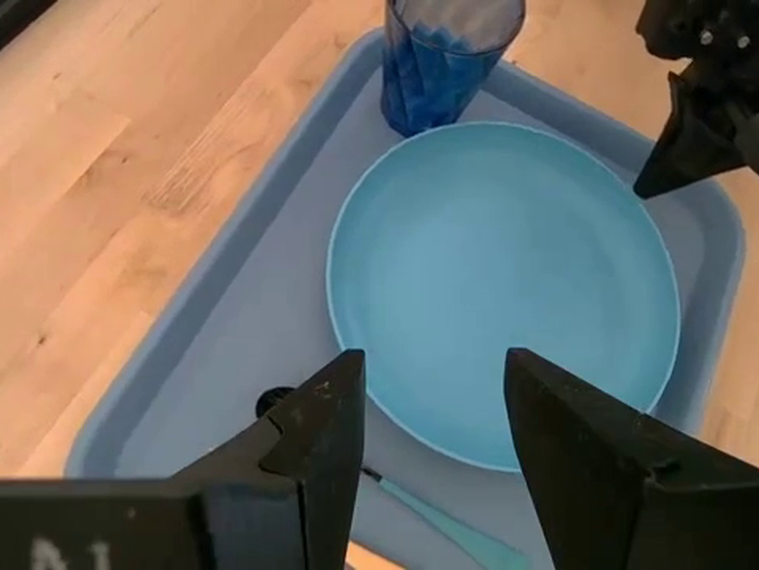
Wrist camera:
1. One statement says the tray at (x=237, y=341) is right of the image centre; another says it is left. Which should be accepted, the first or the second? Return JSON.
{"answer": "the second"}
2. Within the frame, could more equal-width items be lined up side by side to the right of the tray at (x=237, y=341) than to its left? Return JSON.
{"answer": "yes"}
